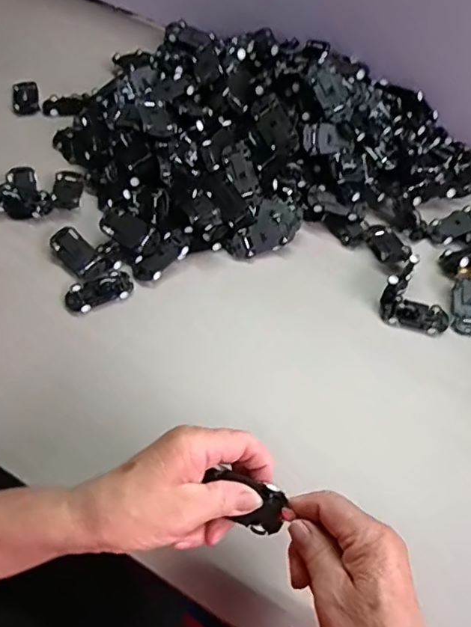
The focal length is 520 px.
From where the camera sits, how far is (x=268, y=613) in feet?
1.177

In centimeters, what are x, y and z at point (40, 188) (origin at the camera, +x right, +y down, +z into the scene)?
(-21.1, -13.3, 58.0)

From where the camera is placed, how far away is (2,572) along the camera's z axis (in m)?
0.313

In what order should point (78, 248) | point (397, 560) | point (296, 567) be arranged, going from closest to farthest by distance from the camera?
point (397, 560) < point (296, 567) < point (78, 248)

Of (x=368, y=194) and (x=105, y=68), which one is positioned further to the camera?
(x=105, y=68)

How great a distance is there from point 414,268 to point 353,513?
1.033ft

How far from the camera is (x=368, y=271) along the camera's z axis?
54.0cm

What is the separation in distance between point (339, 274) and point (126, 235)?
0.722ft

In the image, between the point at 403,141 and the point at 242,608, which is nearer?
the point at 242,608

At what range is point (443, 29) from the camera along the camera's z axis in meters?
1.007

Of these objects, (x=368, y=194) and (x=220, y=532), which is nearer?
(x=220, y=532)

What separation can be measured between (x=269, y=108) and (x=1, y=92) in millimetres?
361

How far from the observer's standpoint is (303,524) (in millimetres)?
308

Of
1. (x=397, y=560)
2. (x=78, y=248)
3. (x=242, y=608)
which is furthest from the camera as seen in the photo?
(x=78, y=248)

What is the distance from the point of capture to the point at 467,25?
980 millimetres

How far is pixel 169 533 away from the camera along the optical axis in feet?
0.944

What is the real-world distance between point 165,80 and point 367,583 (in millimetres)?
536

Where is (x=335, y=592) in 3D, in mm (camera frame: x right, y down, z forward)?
(55, 152, 268)

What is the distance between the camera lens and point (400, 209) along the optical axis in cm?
56.6

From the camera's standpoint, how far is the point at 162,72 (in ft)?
1.994

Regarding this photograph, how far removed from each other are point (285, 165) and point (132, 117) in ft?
0.556

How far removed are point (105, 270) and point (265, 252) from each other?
6.42 inches

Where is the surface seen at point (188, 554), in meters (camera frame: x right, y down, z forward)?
(-0.036, 0.183, 0.380)
